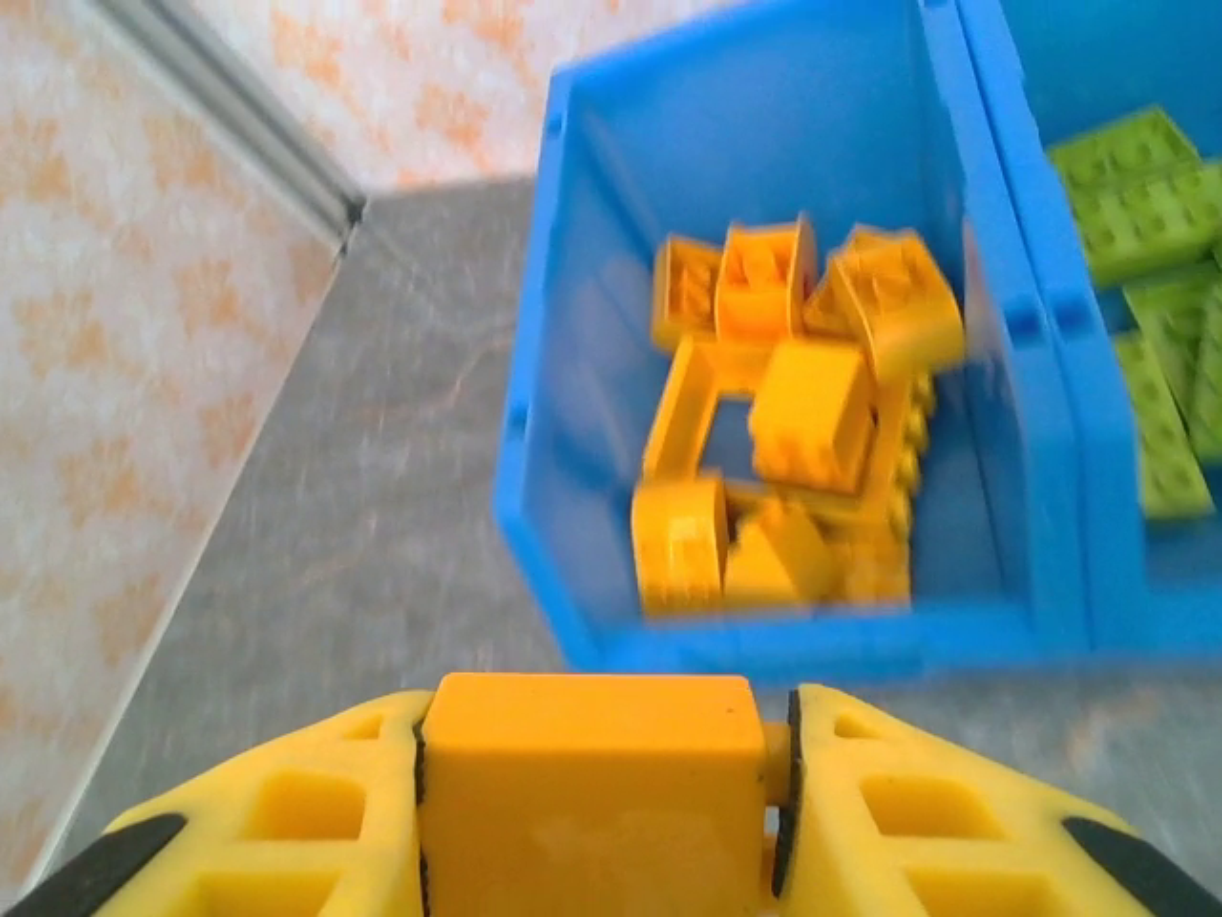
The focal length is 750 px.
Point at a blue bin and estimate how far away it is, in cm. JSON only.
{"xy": [833, 109], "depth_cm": 30.3}
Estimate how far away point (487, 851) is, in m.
0.067
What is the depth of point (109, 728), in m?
0.406
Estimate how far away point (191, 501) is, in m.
0.518
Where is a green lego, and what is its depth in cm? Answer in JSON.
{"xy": [1173, 482], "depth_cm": 23.1}
